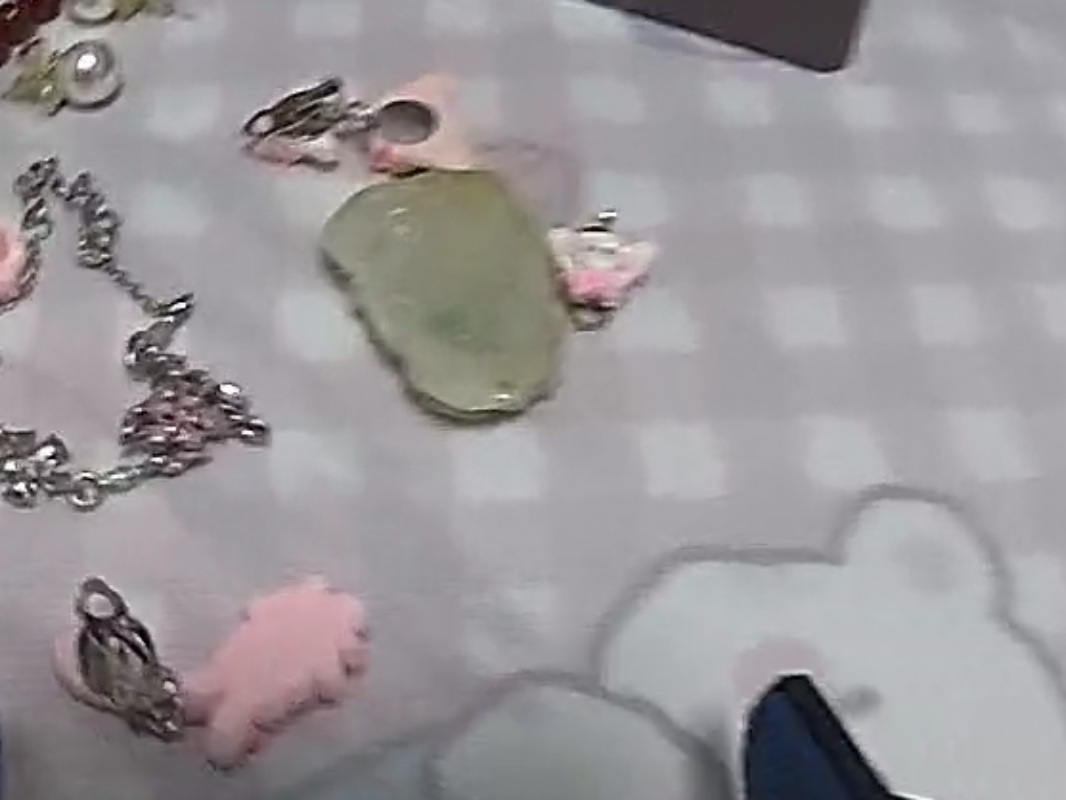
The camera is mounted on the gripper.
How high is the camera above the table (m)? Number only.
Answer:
0.132
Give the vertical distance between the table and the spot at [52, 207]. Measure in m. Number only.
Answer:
0.000
